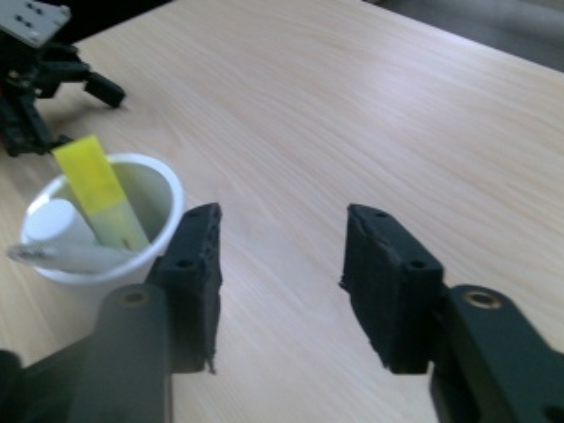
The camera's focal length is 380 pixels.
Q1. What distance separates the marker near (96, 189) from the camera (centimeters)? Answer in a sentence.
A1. From where the picture was taken, the marker near (96, 189) is about 20.6 centimeters away.

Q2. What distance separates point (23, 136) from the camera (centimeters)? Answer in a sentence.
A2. From where the picture was taken, point (23, 136) is about 29.7 centimeters away.

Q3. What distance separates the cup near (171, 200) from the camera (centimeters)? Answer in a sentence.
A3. From where the picture was taken, the cup near (171, 200) is about 20.8 centimeters away.

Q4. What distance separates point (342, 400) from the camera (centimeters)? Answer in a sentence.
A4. From where the picture was taken, point (342, 400) is about 22.6 centimeters away.

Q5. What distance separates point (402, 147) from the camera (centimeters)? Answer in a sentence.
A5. From where the picture was taken, point (402, 147) is about 35.5 centimeters away.

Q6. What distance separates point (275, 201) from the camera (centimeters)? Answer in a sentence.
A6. From where the picture was taken, point (275, 201) is about 31.9 centimeters away.

